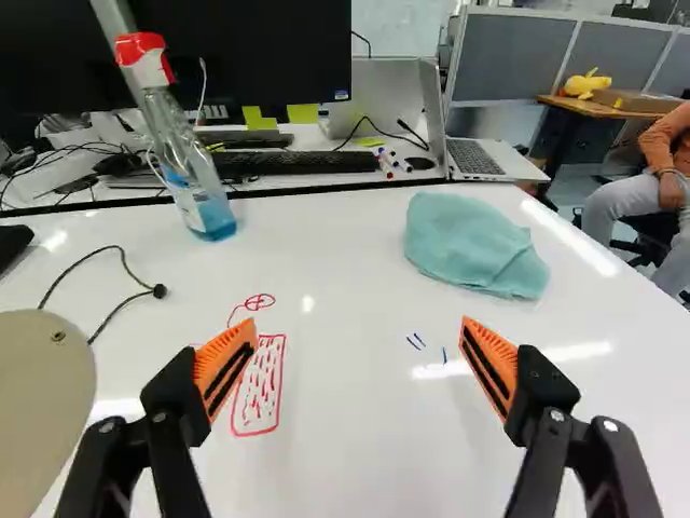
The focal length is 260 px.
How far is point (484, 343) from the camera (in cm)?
14.6
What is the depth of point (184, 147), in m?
0.351
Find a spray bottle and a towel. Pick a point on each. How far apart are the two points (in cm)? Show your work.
Spray bottle: at (185, 158), depth ≈ 35.6 cm
Towel: at (474, 245), depth ≈ 35.8 cm
Gap across the image ≈ 41.8 cm
Depth gap = 35.8 - 35.6 = 0.2 cm
Total distance = √(gap across the image² + depth gap²) = √(41.8² + 0.2²) = 41.8 cm
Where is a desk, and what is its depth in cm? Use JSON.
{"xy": [345, 463], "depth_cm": 20.0}
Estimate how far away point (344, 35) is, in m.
0.549
